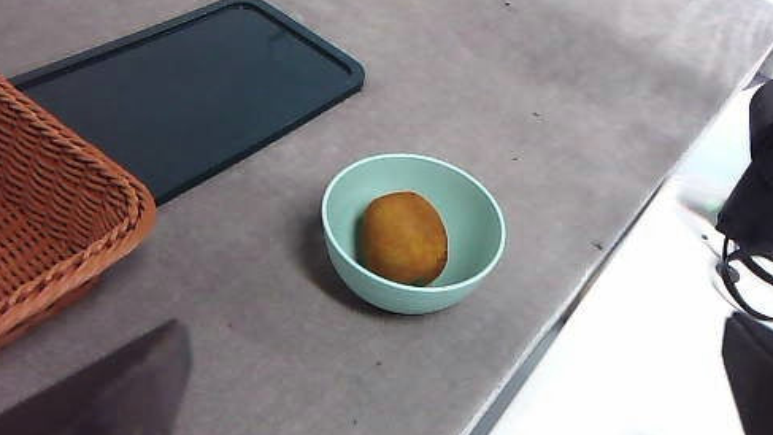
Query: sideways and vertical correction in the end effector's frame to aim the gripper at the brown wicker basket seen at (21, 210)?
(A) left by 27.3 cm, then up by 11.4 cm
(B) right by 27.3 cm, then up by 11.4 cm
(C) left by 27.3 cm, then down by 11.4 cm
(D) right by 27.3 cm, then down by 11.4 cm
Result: C
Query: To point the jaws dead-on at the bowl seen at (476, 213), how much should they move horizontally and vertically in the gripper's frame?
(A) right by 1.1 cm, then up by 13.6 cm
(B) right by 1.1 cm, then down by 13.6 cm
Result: B
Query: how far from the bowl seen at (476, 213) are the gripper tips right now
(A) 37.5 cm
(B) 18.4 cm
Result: A
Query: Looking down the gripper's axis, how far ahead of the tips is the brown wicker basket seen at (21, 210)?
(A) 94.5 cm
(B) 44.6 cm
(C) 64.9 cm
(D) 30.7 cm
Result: D
